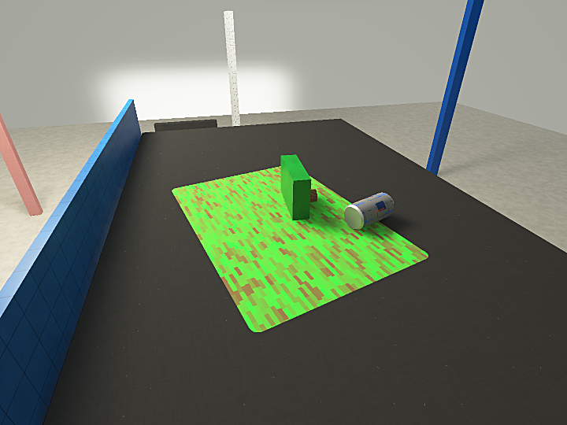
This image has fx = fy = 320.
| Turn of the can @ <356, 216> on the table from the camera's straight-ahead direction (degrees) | 54 |
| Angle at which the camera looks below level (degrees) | 31 |
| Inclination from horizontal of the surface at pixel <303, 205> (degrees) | 90 |
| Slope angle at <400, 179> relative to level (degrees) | 0 |
